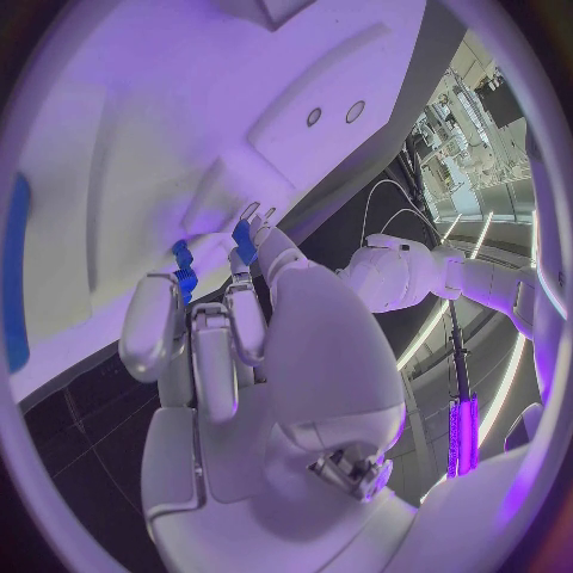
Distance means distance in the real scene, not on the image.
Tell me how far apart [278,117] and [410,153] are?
675 mm

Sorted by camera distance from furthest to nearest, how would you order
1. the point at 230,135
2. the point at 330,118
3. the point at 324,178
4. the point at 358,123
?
the point at 324,178 → the point at 358,123 → the point at 330,118 → the point at 230,135

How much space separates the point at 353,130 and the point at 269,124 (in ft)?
0.39

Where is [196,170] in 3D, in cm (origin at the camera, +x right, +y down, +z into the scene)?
(-4.8, -5.3, 7.5)

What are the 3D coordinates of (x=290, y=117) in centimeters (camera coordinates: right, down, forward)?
(0.6, -8.2, 7.7)

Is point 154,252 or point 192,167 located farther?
point 154,252

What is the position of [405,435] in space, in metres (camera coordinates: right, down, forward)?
(1.999, 1.916, 1.695)

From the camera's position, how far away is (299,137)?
3.89 inches

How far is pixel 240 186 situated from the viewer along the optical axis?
0.11 metres

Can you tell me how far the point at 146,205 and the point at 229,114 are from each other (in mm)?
59

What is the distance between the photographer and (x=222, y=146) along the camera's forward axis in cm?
7.5

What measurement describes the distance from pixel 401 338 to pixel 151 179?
57.70 inches

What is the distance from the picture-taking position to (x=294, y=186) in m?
0.17

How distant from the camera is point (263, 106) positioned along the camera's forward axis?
67 millimetres

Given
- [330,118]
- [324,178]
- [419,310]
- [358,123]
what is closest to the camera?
[330,118]

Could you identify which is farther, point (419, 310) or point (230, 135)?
point (419, 310)

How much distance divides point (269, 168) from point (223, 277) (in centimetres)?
22.4

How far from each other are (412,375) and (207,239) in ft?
12.04

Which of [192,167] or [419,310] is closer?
[192,167]

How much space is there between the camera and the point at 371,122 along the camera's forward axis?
0.445 feet

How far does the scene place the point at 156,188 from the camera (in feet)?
0.21

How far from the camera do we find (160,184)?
0.210 ft

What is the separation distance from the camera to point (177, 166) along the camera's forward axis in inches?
2.51
